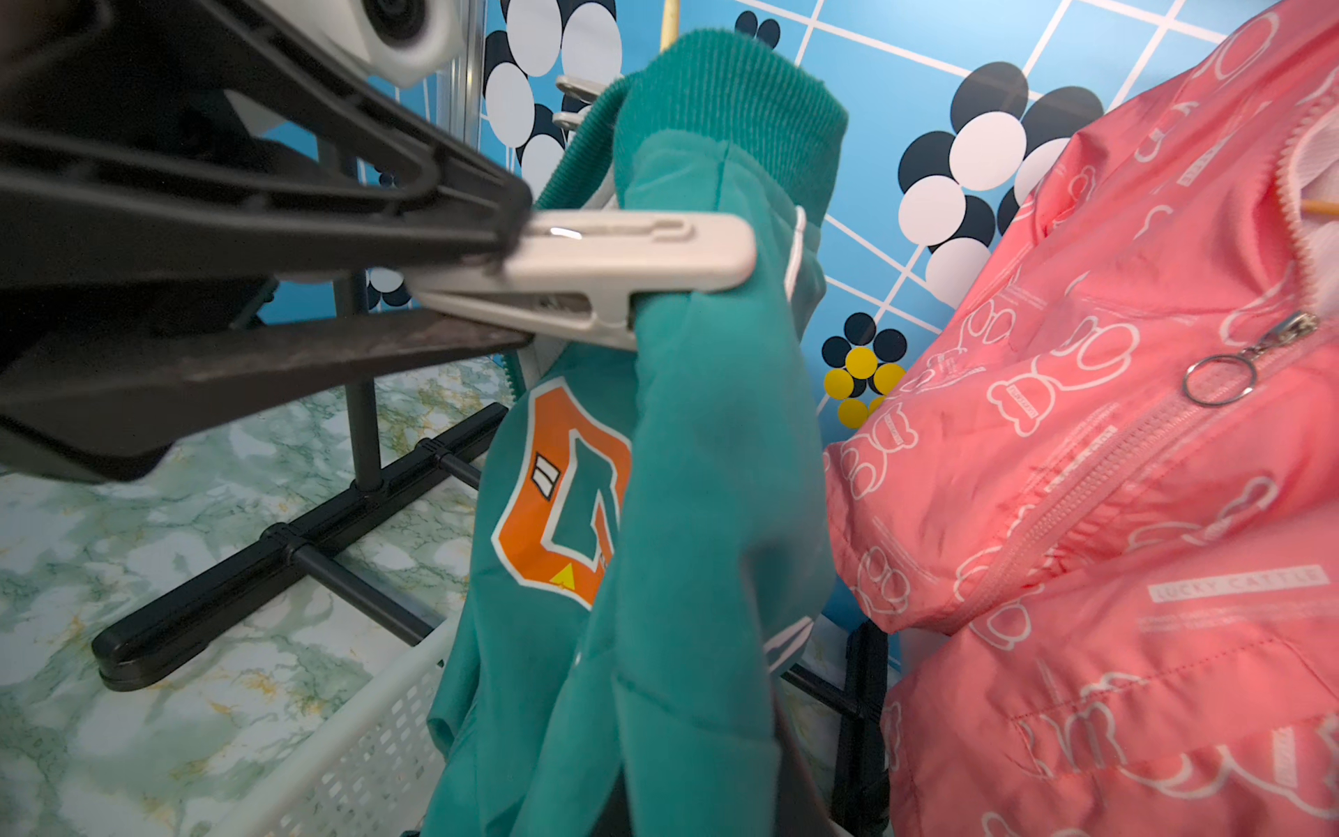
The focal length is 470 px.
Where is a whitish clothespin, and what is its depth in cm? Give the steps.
Pixel: (616, 266)
Opposite edges: (404, 270), (741, 284)
Apparent span = √((741 - 404)² + (284 - 270)²) = 337 px
Actual span ≈ 5.8 cm
Depth = focal length · actual span / apparent span = 470 · 5.8 / 337 = 8.1 cm
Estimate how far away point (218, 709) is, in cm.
34.2
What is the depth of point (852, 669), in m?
0.533
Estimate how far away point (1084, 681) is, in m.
0.188
